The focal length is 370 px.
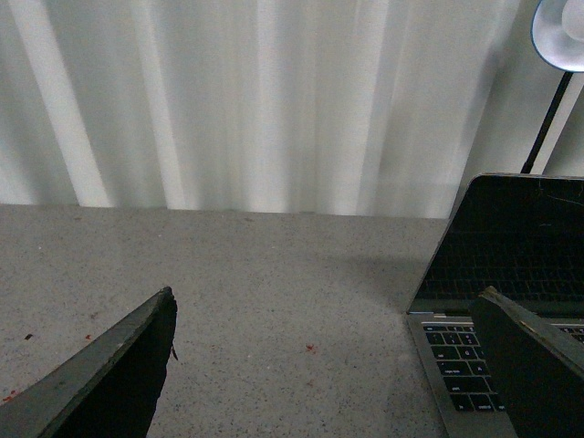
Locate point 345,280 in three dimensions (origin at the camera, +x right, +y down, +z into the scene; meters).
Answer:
(0.072, 0.075, 0.490)

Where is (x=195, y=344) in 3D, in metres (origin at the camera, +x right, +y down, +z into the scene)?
(-0.103, 0.128, 0.388)

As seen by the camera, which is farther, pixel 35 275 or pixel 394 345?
pixel 35 275

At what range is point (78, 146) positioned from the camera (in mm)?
563

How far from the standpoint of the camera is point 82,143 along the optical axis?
560 mm

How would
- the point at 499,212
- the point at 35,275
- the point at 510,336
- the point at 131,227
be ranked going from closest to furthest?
the point at 510,336, the point at 499,212, the point at 35,275, the point at 131,227

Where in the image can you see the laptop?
[511,247]

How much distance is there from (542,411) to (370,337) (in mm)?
347

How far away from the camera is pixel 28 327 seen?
397mm

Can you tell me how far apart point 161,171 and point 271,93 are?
0.217m

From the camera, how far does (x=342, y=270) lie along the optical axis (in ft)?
1.662

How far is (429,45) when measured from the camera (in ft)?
1.621

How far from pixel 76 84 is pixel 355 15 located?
1.308 feet

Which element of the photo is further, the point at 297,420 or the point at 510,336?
the point at 297,420

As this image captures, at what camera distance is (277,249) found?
542 millimetres

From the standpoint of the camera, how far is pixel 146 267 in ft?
1.612

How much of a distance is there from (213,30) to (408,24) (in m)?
0.260

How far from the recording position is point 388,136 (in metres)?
0.564
